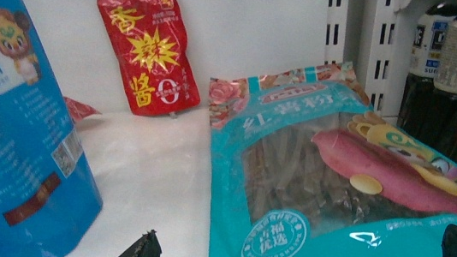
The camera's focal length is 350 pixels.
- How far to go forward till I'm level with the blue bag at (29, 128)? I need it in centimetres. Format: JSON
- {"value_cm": 12.2}
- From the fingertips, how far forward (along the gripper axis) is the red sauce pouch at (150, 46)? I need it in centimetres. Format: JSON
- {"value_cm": 36.5}
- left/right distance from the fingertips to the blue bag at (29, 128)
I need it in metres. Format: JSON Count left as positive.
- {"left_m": 0.155}
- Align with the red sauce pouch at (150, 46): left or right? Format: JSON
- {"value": "left"}
